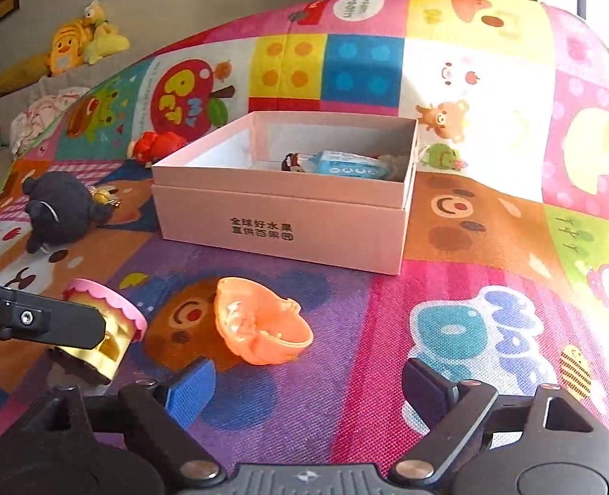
Locate the open pink box and estimate the distance from the camera (cm). If it isn't there, say missing. (283, 220), 25.3 centimetres
